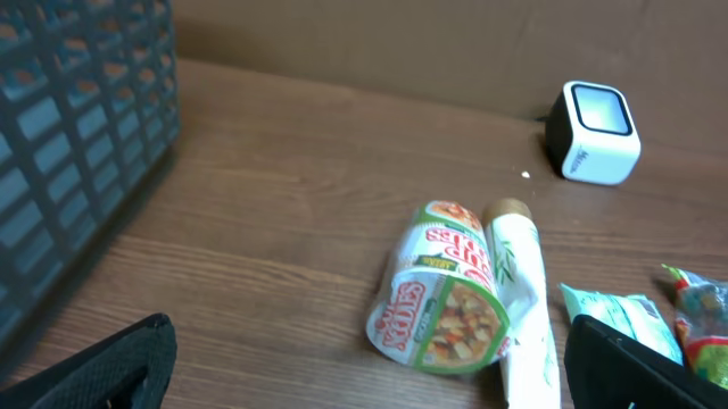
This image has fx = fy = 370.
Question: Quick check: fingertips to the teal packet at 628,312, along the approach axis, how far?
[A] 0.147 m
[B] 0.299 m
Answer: [A]

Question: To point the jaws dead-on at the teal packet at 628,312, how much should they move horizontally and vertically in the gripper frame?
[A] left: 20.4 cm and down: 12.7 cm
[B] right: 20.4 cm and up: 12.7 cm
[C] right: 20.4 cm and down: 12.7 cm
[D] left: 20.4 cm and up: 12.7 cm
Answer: [C]

